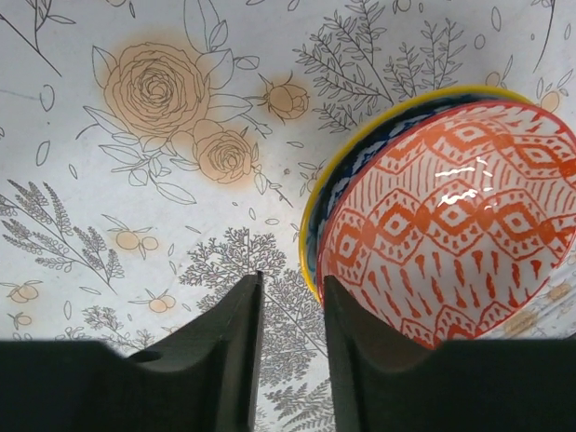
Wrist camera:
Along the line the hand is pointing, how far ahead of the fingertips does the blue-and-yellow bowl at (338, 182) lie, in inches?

roughly 0.9 in

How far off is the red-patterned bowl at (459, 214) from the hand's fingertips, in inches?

roughly 3.8 in

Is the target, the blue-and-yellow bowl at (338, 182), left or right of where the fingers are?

right

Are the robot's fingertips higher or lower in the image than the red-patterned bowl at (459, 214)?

lower

